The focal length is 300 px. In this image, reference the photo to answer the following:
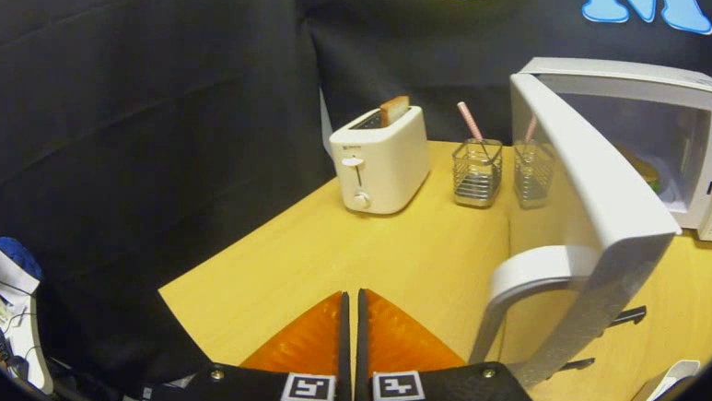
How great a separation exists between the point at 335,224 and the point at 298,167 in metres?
0.46

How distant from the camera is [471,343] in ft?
0.89

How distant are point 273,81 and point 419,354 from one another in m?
0.87

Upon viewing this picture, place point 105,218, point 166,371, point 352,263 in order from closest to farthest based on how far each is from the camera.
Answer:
point 352,263, point 105,218, point 166,371

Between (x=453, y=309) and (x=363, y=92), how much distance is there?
76.7cm

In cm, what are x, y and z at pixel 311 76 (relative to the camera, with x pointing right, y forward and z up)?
(-14.1, 87.6, 44.6)

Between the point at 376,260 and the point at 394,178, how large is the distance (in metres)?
0.16

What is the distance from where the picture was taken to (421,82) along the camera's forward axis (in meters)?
0.75

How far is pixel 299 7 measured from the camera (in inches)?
29.77

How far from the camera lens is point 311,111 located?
3.011 ft

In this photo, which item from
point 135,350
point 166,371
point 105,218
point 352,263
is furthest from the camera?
point 166,371

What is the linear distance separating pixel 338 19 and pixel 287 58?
0.21 meters

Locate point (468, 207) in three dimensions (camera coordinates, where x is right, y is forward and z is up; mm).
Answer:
(192, 492, -17)

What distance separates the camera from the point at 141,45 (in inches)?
18.81

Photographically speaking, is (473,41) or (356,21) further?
(356,21)

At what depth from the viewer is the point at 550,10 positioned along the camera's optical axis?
16.80 inches

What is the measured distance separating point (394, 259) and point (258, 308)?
208mm

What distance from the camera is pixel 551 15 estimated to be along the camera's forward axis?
0.43m

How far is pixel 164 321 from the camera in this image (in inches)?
27.99

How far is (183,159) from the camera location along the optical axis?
0.67 meters

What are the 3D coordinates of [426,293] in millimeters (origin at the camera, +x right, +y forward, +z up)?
(87, 353, -134)

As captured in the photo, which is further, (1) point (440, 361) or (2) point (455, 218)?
(2) point (455, 218)

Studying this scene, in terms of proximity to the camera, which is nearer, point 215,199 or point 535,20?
point 535,20
